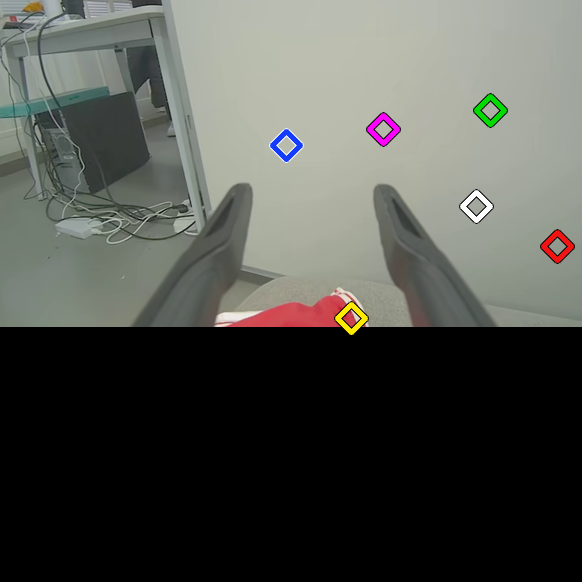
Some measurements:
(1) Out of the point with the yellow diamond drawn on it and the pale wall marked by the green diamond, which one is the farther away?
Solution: pale wall marked by the green diamond
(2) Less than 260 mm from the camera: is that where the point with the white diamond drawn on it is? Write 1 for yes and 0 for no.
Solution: 0
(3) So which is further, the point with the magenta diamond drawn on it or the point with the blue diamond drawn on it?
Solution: point with the blue diamond drawn on it
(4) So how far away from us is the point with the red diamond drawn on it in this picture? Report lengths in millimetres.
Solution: 499
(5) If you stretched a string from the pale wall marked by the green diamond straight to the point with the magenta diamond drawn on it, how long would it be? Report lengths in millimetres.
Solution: 180
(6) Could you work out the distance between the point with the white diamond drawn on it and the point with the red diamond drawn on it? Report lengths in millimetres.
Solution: 149
